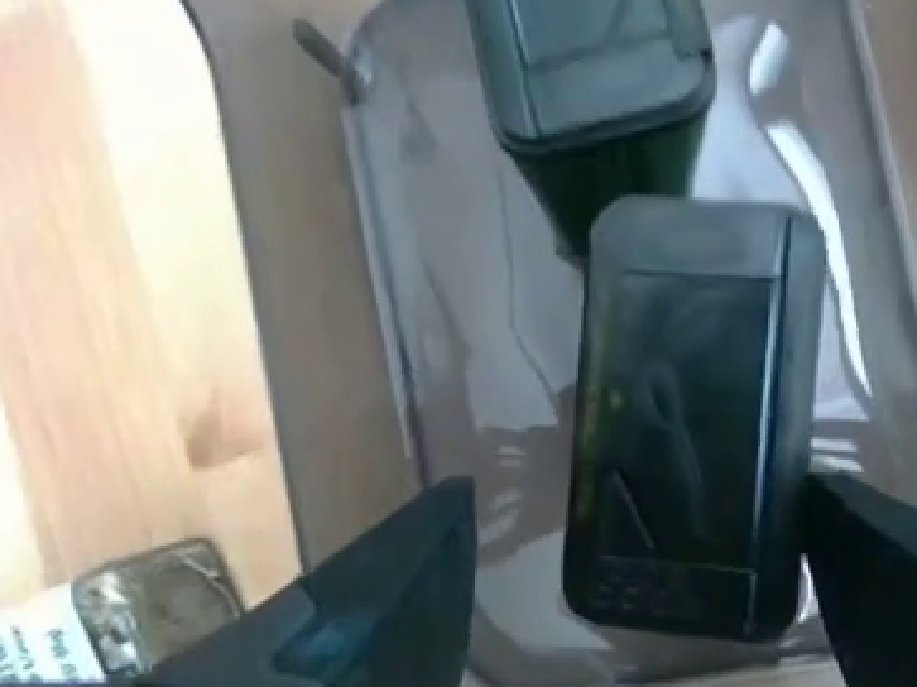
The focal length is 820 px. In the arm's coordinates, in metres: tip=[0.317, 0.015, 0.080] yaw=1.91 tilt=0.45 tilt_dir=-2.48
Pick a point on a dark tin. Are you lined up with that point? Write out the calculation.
Dark tin: pixel (683, 407)
Spot straight below the gripper: (629, 524)
Gap right in the picture ≈ 0.008 m
Gap up in the picture ≈ 0.015 m
Picture right, in the arm's axes = (cos(yaw), sin(yaw)) = (cos(1.91), sin(1.91)) = (-0.333, 0.943)
Picture up, in the arm's axes = (-sin(yaw), cos(yaw)) = (-0.943, -0.333)
Move = gap right × picture right + gap up × picture up = 0.008 × (-0.333, 0.943) + 0.015 × (-0.943, -0.333) = (-0.017, 0.003) m
Goal = tip + move = (0.317, 0.015) + (-0.017, 0.003) = (0.300, 0.018) m
Length of the move = √((-0.017)² + 0.003²) = 0.017 m
Lined up (within 0.02 m)? 0.017 < 0.02, so yes
